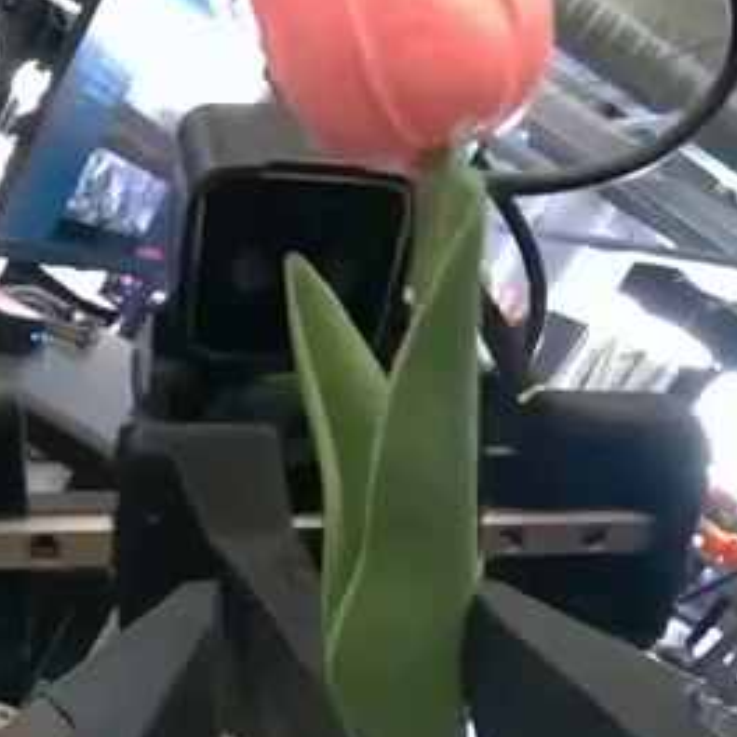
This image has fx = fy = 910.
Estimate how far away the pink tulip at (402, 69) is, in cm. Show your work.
Physical size ≈ 2.9 cm
Edge pixels: (269, 69), (545, 69)
Size in pixels = 545 − 269 = 276 px
Depth = focal length × physical size / size in pixels = 910 × 2.9 / 276 = 9.6 cm
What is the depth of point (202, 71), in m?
1.252
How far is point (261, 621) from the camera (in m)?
0.142
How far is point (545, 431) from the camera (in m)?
0.203
